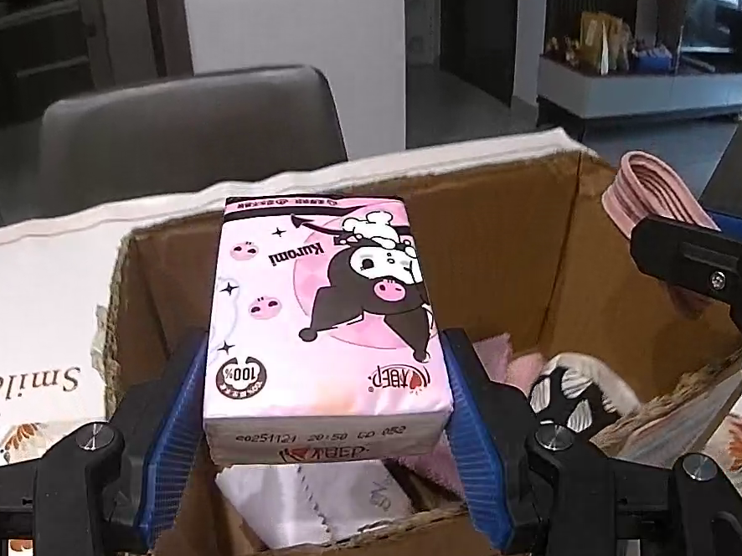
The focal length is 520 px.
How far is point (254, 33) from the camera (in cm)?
126.4
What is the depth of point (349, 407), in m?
0.091
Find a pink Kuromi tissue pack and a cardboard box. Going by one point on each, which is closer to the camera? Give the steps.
Pink Kuromi tissue pack: at (327, 362), depth ≈ 9.8 cm
Cardboard box: at (522, 249), depth ≈ 26.4 cm
Comparison: 9.8 < 26.4
Closer: pink Kuromi tissue pack
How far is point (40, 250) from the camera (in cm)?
46.7
